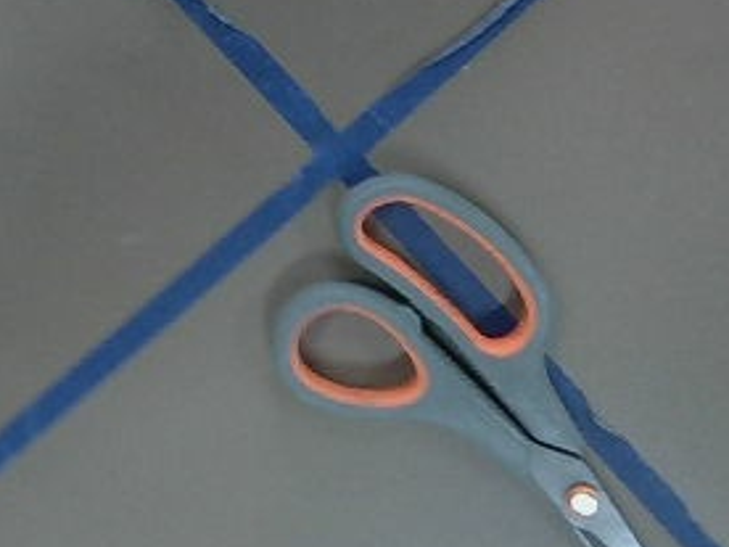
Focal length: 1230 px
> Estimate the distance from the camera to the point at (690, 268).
Estimated at 0.387m.
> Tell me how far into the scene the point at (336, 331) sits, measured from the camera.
0.384m.
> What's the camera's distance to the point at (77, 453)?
I'd estimate 0.388m.
